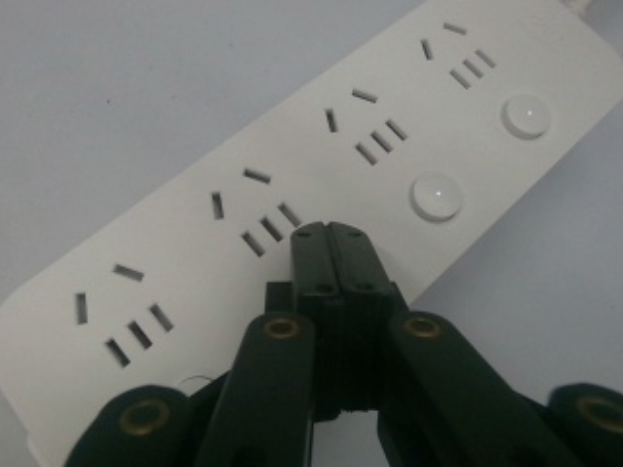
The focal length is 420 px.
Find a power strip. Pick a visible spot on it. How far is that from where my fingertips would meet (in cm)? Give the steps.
Where the fingertips would meet: pixel (311, 257), depth ~ 11.2 cm
Power strip: pixel (407, 144), depth ~ 12.3 cm
Forward = object depth - fingertip depth = 12.3 - 11.2 = 1.1 cm
Right of the fingertips ~ 2.9 cm
Down from the fingertips ~ -3.2 cm
Straight-line distance = sqrt(forward**2 + right**2 + down**2) = sqrt(1.1**2 + 2.9**2 + (-3.2)**2) = 4.5 cm
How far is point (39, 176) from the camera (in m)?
0.144
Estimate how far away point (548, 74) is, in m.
0.134
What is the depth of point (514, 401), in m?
0.055
